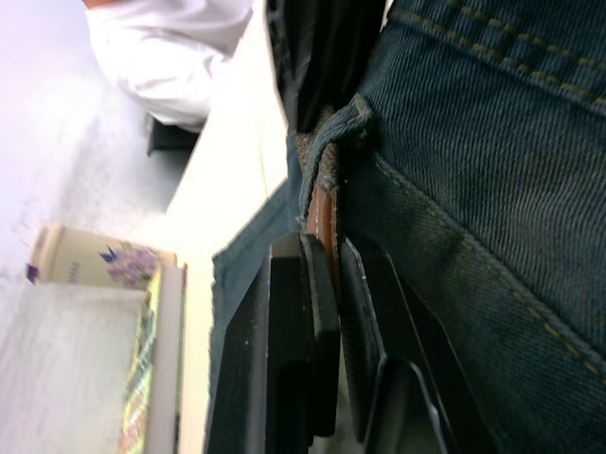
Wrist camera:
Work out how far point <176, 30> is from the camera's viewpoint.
0.760 meters
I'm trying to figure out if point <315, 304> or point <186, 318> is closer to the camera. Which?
point <315, 304>
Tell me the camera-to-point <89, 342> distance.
0.529 meters
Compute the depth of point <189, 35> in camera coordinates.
0.766 meters
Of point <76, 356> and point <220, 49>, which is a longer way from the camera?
point <220, 49>
